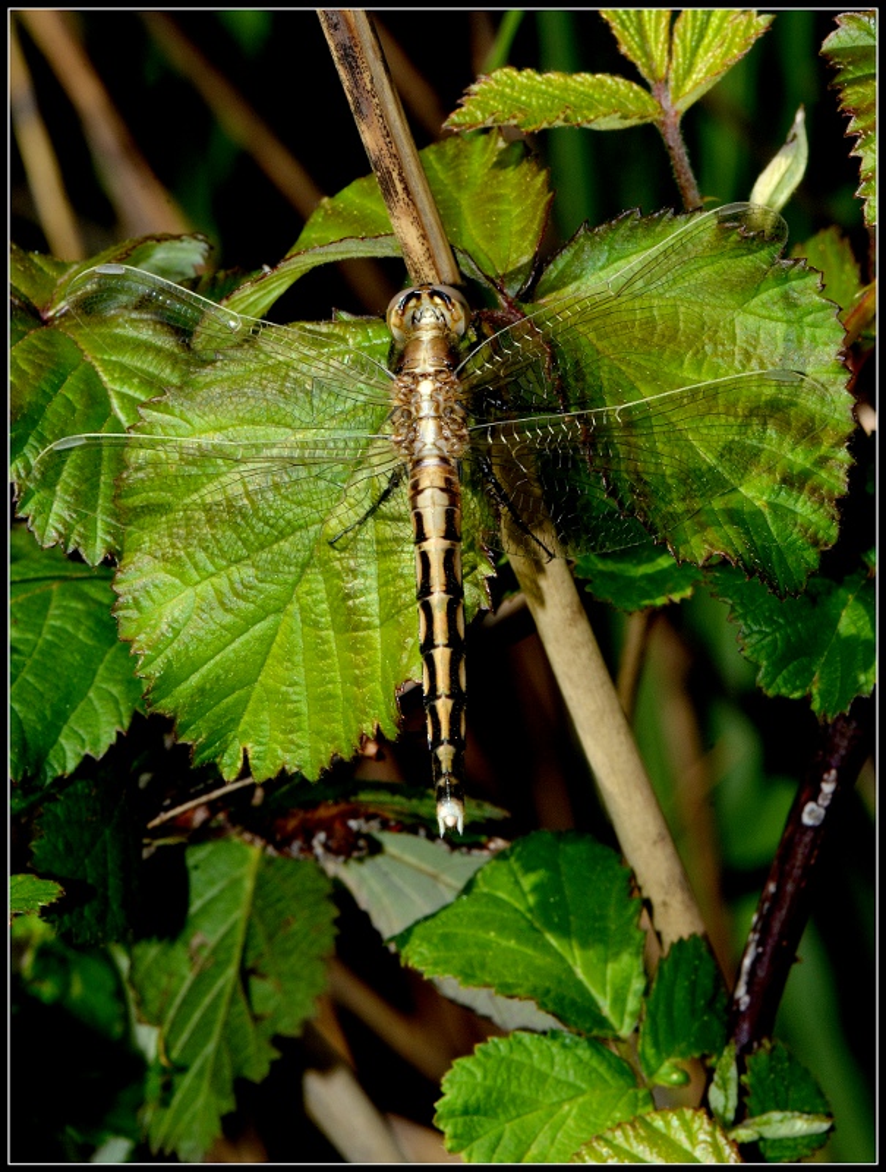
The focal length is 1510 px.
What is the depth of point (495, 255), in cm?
13.4
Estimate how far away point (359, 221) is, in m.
0.135
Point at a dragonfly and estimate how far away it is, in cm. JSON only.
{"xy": [440, 440], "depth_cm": 14.5}
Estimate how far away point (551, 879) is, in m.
0.149
